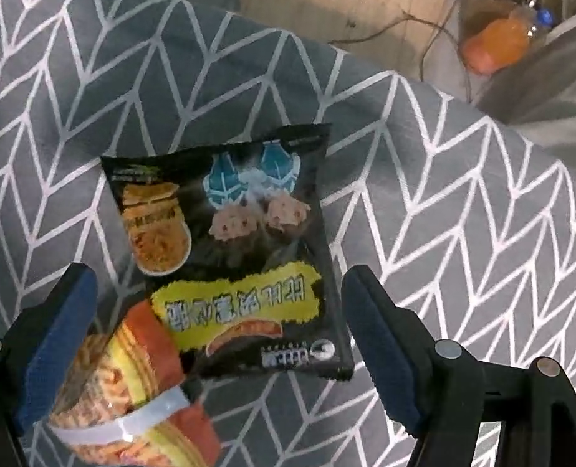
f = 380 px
The spot at pixel (342,430) lies at roughly 19.0 centimetres from the camera.
The spot at pixel (412,337) has a depth from the camera of 8.7 centimetres.
Between the spot at pixel (211,443) and the spot at pixel (364,232), the lens is nearest to the spot at pixel (211,443).
The z-distance from the camera to the spot at pixel (62,354) is 8.0 centimetres.
